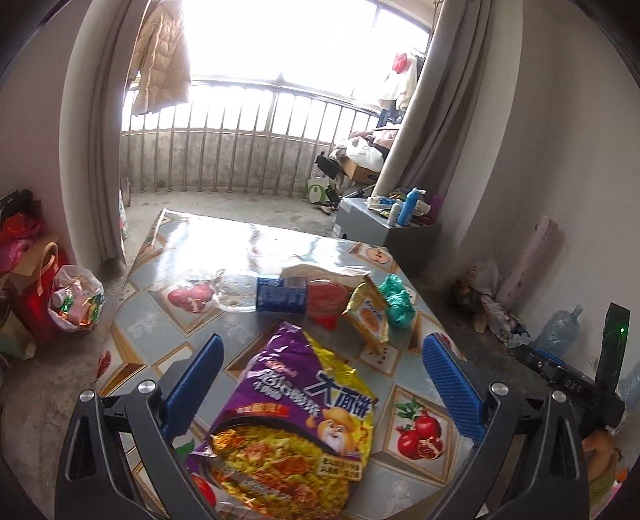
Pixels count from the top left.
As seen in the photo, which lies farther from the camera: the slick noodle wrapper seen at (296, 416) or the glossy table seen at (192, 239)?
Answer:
glossy table
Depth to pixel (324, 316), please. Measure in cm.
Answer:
39.5
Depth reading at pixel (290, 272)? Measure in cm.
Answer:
37.3
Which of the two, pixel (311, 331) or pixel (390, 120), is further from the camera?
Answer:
pixel (390, 120)
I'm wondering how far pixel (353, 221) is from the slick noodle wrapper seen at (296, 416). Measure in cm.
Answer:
111.0
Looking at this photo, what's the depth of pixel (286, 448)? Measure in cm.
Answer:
18.0
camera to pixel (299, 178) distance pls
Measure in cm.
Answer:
226.1
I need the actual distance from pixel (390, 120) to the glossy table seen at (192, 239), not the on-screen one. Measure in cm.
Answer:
213.4
